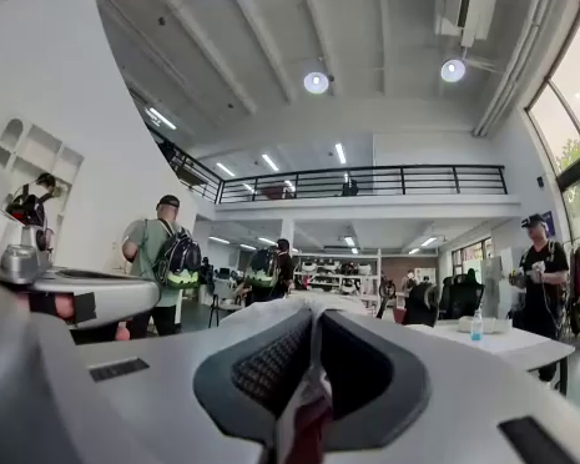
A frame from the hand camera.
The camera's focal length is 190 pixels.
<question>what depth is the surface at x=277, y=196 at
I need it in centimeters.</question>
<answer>556.9 centimeters</answer>
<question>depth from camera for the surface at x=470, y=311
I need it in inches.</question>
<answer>77.8 inches</answer>
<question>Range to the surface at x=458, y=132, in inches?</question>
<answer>140.0 inches</answer>
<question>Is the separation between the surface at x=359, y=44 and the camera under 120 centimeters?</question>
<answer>no</answer>
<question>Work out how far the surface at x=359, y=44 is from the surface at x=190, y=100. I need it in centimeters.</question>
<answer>564.2 centimeters</answer>
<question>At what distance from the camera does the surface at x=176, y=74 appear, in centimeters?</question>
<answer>435.1 centimeters</answer>
